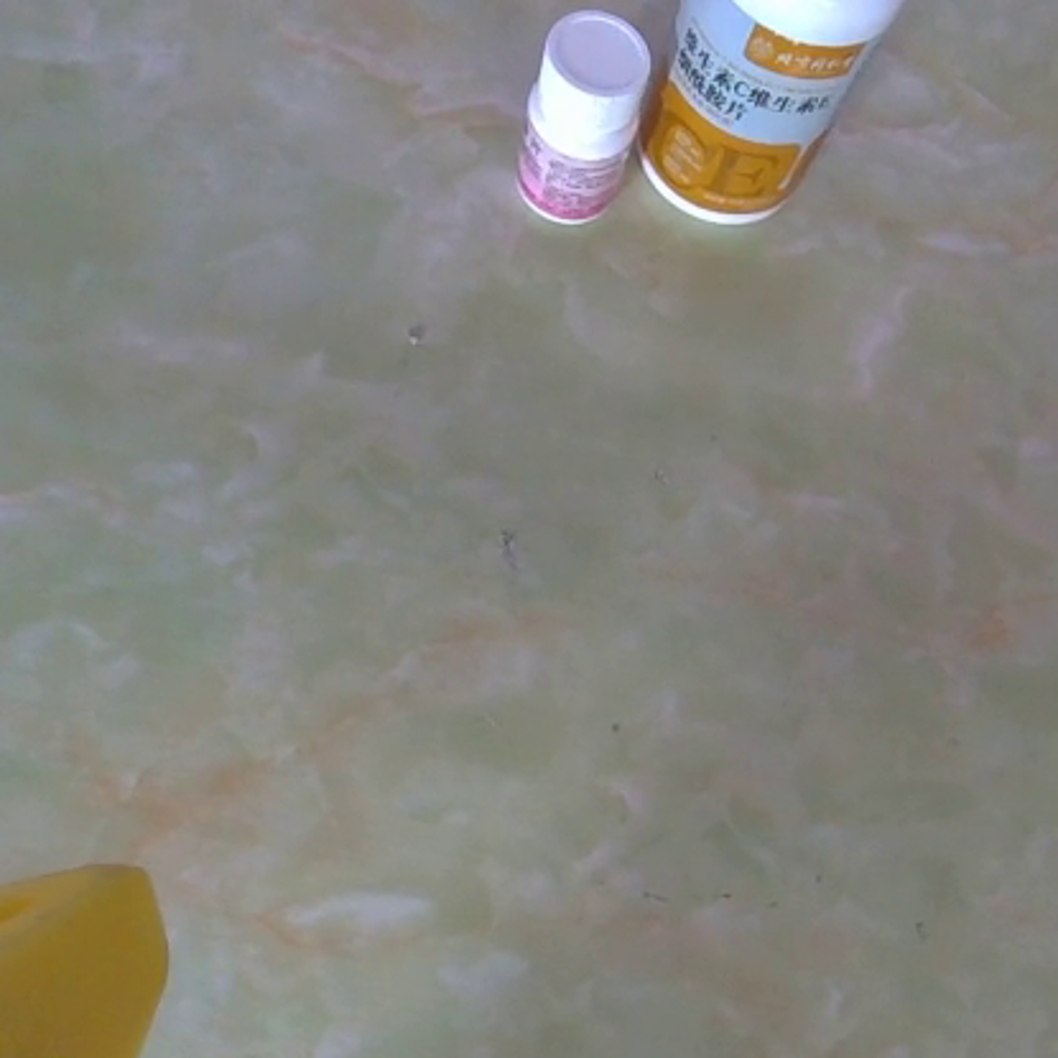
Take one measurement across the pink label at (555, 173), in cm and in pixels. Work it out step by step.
Real span ≈ 2.7 cm
Opposite edges: (520, 164), (618, 190)
Span in pixels = √((618 − 520)² + (190 − 164)²) = 101 px
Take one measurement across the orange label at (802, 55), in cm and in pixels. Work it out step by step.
Real span ≈ 2.6 cm
Opposite edges: (748, 46), (853, 65)
Span in pixels = √((853 − 748)² + (65 − 46)²) = 107 px
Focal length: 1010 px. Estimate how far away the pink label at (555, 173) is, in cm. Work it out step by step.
Depth = focal length × real span ÷ span in pixels = 1010 × 2.7 ÷ 101 = 27.0 cm
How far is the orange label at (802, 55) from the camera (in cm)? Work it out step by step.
Depth = focal length × real span ÷ span in pixels = 1010 × 2.6 ÷ 107 = 24.5 cm
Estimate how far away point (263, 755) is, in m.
0.223
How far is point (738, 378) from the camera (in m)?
0.280
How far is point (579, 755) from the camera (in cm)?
23.9
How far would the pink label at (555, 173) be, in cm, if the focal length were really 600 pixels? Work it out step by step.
Depth = focal length × real span ÷ span in pixels = 600 × 2.7 ÷ 101 = 16.0 cm
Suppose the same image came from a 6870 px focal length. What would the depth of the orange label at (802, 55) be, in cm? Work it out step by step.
Depth = focal length × real span ÷ span in pixels = 6870 × 2.6 ÷ 107 = 166.9 cm
